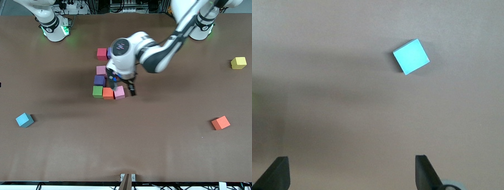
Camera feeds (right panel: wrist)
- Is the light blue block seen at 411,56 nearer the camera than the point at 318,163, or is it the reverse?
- the light blue block seen at 411,56
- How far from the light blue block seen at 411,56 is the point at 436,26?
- 0.110 metres
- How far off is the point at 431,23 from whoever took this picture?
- 0.507 metres
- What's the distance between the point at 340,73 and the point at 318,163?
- 0.265 metres
